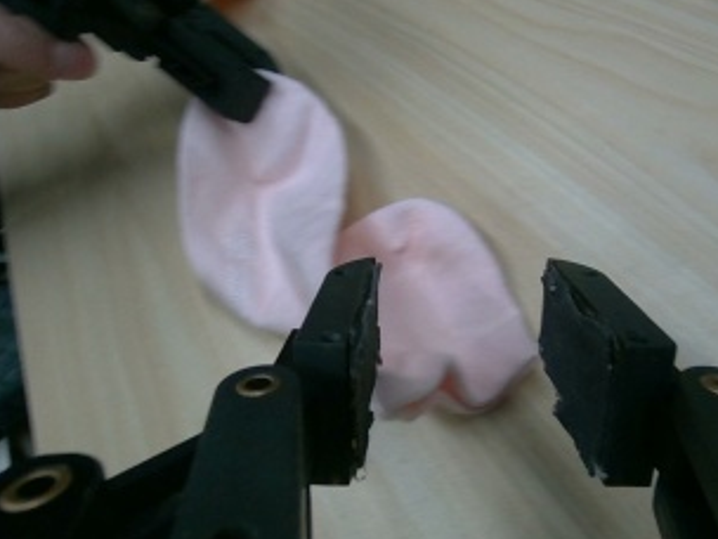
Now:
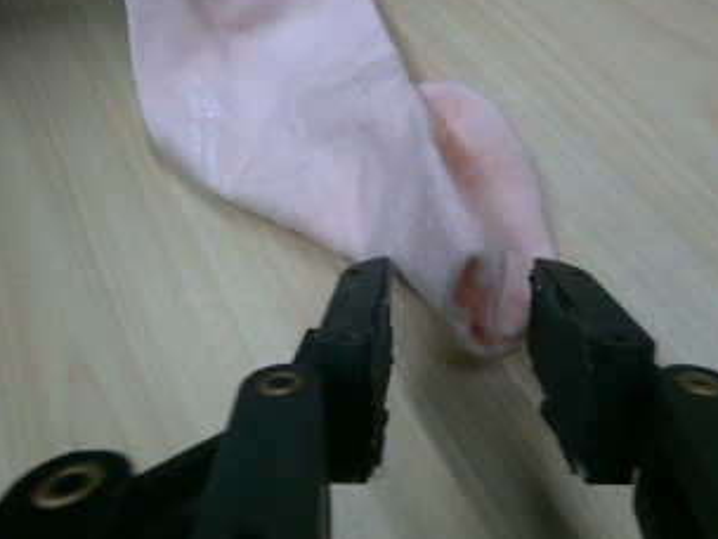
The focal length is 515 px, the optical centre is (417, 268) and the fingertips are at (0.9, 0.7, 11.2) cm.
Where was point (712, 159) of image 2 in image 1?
[709, 198]
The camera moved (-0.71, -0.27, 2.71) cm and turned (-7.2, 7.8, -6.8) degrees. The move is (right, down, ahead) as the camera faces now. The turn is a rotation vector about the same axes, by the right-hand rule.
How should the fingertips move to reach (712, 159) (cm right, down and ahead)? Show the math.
Match in image 1: (709, 198)
Lens distortion: small
Without the rotation = (709, 198) rotated by (7.2, -7.8, 6.8) degrees = (637, 167)
Parallax in x = 637 - 712 = -75 px
Pixels from centre = 637 - 417 = 220 px
Depth = (focal length · move right - pixels from centre · move ahead) / parallax = (515 · (-0.71) - 220 · 2.71) / (-75) = (-365.65 - 596.2) / (-75) = -961.85 / (-75) = 12.8 cm
Right of the camera = (x - centre x) · depth / focal length = (712 - 417) · 12.8 / 515 = 7.3 cm
Down from the camera = (y - centre y) · depth / focal length = (159 - 268) · 12.8 / 515 = -2.7 cm
Offset = (right, down, depth) - fingertips = (7.3, -2.7, 12.8) - (0.9, 0.7, 11.2) = (6.4, -3.4, 1.6) cm
Between the fingers? no
